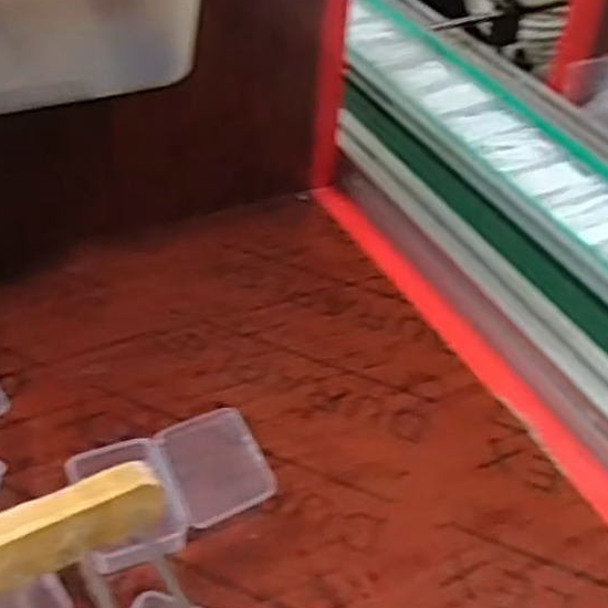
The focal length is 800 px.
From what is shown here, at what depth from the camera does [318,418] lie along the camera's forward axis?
23.82 inches

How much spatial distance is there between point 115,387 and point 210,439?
0.104 metres

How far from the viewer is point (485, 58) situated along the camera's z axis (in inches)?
37.01

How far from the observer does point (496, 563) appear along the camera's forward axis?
51.8cm

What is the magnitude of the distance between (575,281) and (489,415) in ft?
0.474

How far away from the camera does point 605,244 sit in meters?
0.676

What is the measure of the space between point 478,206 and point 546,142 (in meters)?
0.110

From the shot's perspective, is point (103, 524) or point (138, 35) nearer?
point (103, 524)

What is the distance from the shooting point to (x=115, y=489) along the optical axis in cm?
35.8

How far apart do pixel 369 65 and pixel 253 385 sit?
42.7cm

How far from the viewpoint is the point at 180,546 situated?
20.27 inches

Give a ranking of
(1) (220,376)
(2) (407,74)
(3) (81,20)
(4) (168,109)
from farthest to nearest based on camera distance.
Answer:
(2) (407,74), (4) (168,109), (1) (220,376), (3) (81,20)

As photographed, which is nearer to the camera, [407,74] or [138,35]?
[138,35]

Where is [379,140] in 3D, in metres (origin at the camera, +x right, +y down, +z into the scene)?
(0.076, -0.163, 0.801)

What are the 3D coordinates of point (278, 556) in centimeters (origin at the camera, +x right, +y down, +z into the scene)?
(-1.7, 16.4, 51.4)

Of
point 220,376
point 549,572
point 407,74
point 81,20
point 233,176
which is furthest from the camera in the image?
point 407,74

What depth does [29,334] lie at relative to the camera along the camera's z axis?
65.2cm

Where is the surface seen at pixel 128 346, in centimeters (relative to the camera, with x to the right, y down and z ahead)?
(-14.4, 3.5, 65.4)

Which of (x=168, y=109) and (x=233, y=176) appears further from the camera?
(x=233, y=176)

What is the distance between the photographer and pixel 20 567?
0.341 meters

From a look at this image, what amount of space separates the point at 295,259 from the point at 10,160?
26.2 centimetres

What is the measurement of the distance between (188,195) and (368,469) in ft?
1.095

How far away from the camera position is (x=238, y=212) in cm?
78.7
